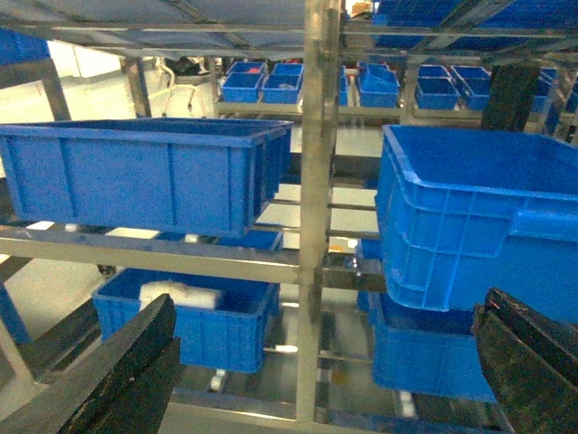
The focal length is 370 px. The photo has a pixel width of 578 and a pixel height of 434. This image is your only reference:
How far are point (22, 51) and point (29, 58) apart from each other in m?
0.029

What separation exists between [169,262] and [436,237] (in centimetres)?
42.1

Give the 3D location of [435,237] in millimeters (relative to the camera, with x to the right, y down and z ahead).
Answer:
(154, 14, 412)

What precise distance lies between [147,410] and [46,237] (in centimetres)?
69.7

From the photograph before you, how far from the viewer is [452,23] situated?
67.5 cm

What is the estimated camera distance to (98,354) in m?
0.075

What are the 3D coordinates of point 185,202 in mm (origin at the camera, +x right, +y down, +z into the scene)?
(-193, -39, 624)

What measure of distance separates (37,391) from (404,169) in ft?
3.217

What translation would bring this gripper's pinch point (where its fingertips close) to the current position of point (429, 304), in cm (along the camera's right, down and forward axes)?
(15.1, 7.5, 34.8)

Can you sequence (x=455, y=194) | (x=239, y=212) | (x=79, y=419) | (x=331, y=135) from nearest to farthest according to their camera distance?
1. (x=79, y=419)
2. (x=455, y=194)
3. (x=331, y=135)
4. (x=239, y=212)

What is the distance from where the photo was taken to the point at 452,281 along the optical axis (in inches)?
16.93

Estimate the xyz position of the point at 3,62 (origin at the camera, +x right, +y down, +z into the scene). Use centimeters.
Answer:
(-82.2, -45.0, 101.4)

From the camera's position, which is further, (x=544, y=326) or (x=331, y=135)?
(x=331, y=135)

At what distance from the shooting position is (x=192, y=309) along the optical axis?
844 mm

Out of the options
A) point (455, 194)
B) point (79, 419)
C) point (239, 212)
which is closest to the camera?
point (79, 419)

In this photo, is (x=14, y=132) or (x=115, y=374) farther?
(x=14, y=132)

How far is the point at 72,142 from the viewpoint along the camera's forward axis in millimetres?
617

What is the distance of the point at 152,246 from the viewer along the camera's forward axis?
61.8 cm

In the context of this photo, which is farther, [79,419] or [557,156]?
[557,156]

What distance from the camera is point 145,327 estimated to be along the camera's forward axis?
0.272ft

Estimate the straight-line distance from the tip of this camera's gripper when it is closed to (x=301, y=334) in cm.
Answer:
58.2

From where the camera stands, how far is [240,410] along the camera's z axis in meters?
0.802

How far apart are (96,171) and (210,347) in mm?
478

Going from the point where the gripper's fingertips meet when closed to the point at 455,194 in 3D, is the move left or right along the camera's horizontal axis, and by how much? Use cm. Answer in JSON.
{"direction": "right", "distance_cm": 15.7}

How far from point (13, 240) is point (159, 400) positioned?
722 mm

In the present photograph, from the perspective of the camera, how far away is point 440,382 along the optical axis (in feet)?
2.732

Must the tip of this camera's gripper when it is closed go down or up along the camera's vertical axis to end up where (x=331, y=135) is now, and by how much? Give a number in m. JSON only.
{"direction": "up", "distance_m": 0.138}
